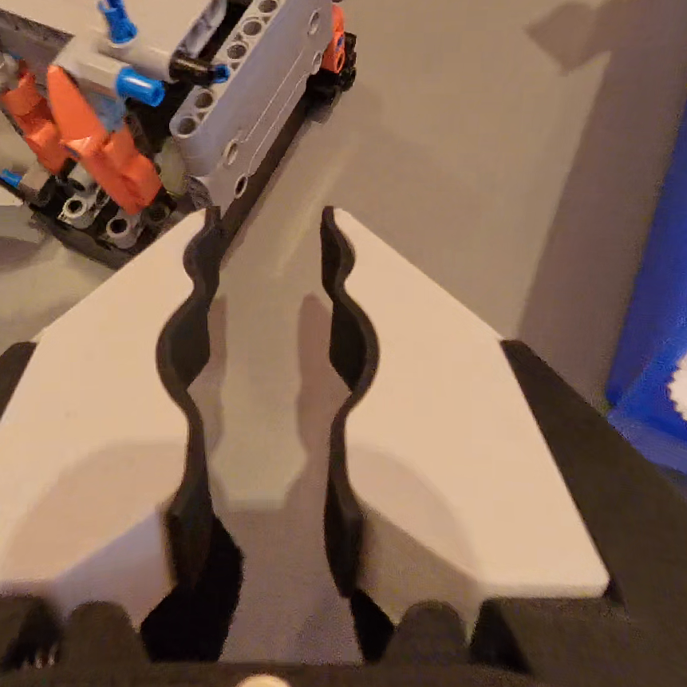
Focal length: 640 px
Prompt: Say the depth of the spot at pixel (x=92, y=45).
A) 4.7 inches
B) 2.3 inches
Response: A

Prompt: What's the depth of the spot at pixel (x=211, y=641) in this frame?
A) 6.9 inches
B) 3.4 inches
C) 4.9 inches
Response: A

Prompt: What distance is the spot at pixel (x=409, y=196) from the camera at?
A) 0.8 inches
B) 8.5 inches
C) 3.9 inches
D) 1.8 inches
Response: B

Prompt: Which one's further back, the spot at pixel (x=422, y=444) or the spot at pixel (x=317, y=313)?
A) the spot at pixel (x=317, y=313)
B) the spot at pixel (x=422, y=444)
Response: A

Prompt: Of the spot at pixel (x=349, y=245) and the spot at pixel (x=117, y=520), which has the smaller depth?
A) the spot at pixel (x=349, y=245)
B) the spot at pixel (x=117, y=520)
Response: B

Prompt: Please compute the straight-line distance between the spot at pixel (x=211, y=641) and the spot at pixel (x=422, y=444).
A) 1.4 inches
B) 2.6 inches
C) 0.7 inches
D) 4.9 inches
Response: D

